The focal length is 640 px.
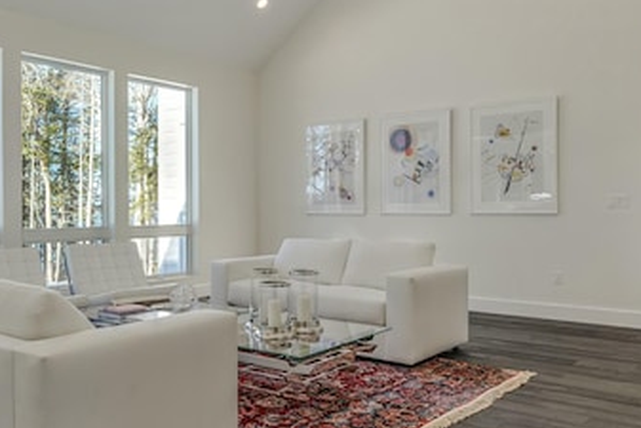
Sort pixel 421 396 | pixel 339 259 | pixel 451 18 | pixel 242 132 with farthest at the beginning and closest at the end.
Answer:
pixel 242 132, pixel 451 18, pixel 339 259, pixel 421 396

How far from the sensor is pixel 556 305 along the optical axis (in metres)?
6.31

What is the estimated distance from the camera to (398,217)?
23.4ft

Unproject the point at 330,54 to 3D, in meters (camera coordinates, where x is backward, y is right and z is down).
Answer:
(-7.62, 0.08, -1.86)

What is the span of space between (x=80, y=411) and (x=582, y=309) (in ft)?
17.2

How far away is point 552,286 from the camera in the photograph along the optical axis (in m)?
6.33

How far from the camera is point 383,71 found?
23.7 ft

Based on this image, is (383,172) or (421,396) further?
(383,172)

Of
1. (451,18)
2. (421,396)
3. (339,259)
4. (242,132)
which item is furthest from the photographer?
(242,132)

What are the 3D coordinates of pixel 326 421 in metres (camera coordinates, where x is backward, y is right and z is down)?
(-3.19, 0.01, 1.01)

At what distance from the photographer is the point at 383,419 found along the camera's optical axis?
3269 mm

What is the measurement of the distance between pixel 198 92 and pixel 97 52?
4.95 feet

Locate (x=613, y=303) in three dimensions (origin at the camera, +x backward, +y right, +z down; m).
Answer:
(-6.11, 2.48, 0.77)

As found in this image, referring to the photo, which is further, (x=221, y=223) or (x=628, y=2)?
(x=221, y=223)

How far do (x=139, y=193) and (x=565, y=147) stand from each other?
13.7ft

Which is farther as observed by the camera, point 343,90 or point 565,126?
point 343,90

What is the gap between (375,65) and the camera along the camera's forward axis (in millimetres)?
7286

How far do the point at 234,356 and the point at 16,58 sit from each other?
4.19m

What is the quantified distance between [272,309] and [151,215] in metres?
3.86

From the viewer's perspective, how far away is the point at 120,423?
6.82 ft

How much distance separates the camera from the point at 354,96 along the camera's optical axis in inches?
293

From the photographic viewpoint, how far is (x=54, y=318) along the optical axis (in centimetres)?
205

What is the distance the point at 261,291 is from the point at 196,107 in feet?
14.3
